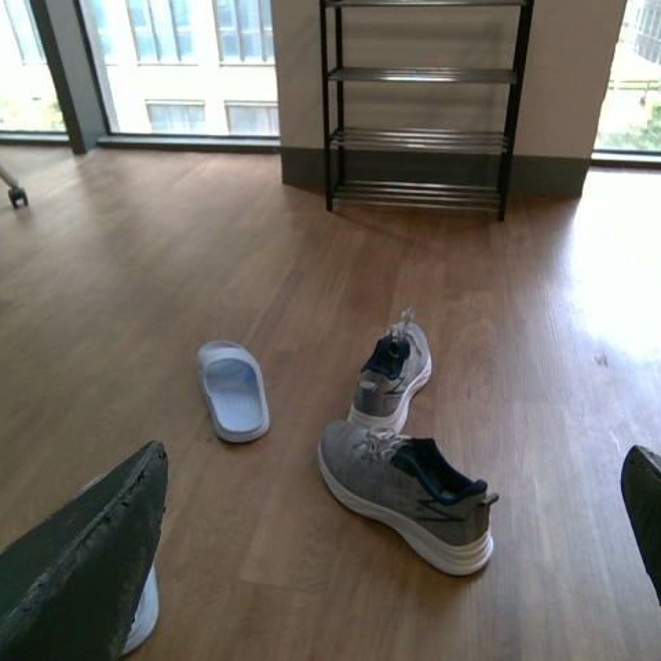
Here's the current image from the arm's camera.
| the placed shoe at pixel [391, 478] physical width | 10.8 centimetres |
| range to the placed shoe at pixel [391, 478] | 64.4 centimetres |
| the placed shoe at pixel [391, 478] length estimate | 24.8 centimetres |
